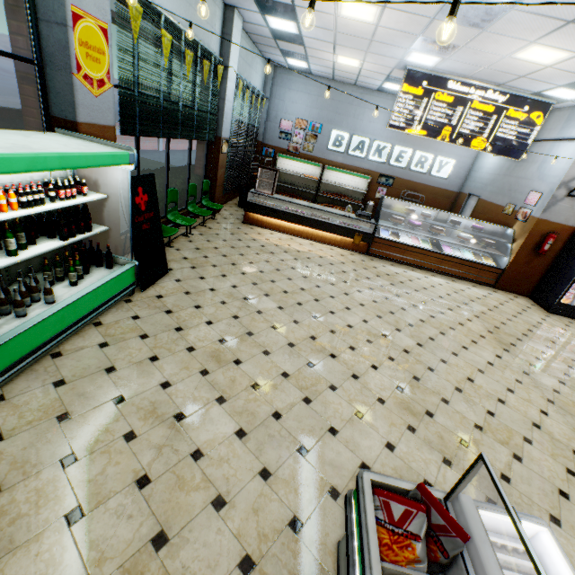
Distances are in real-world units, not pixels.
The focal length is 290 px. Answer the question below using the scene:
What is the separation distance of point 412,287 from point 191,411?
6.26 metres

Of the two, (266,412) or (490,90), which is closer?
(266,412)

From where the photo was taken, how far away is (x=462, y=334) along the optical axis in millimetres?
5688

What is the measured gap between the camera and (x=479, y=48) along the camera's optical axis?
5.78 metres

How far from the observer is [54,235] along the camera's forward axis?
10.8 ft

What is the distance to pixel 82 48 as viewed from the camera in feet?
10.7

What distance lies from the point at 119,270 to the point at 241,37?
26.8ft

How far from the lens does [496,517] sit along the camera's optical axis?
1.88m

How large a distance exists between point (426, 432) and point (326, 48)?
9.53m

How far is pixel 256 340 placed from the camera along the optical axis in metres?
4.14

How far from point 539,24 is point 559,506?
661 cm

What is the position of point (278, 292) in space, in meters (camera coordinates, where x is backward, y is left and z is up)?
(-5.54, 0.18, -0.10)

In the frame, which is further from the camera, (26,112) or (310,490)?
(26,112)

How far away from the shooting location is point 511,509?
1384 mm

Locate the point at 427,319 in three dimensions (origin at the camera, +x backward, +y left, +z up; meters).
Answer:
(-5.94, -2.89, -0.66)

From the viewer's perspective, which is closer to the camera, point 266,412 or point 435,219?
point 266,412

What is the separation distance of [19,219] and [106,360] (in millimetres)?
1722

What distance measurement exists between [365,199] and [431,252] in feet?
18.2

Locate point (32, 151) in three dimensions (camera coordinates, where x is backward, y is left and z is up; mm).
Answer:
(-2385, 2113, 1129)

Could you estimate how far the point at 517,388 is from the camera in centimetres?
450

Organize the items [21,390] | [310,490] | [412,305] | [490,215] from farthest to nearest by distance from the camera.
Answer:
[490,215] → [412,305] → [21,390] → [310,490]

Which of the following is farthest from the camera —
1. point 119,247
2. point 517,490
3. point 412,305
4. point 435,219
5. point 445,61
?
point 435,219

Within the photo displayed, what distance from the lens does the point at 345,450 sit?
291 cm
